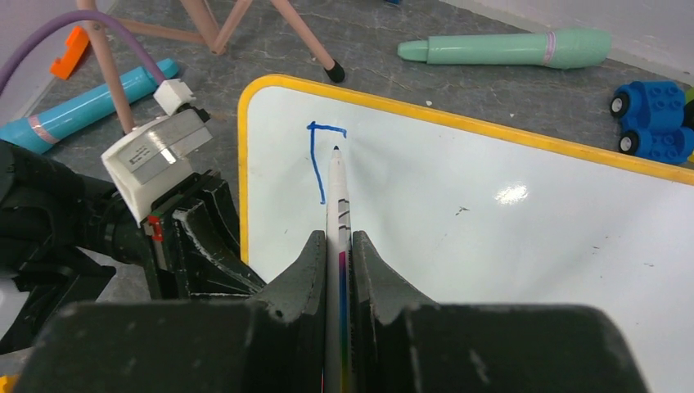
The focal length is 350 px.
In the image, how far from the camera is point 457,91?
0.428 m

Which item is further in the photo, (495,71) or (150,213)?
(495,71)

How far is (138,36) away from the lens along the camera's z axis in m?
0.481

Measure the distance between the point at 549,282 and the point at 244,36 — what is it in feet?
1.487

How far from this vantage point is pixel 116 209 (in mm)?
256

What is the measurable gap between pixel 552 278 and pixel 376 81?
315mm

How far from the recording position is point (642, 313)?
0.197 m

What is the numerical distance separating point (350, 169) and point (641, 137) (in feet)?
1.154

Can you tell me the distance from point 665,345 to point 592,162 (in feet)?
0.425

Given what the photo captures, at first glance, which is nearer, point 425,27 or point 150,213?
point 150,213

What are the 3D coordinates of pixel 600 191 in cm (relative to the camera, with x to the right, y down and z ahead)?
(12.5, -0.3, 17.1)

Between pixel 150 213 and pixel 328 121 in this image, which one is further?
pixel 150 213

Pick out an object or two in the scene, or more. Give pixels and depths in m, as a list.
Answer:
- blue letter (317, 164): 0.208 m
- whiteboard (507, 237): 0.197 m
- marker (337, 192): 0.152 m

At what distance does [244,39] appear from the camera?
469 mm

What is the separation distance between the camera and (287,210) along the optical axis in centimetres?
23.2

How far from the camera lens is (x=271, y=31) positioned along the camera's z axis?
469 mm

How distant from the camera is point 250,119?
0.205 metres

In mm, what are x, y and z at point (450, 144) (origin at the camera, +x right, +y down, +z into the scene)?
(54, -27, 180)
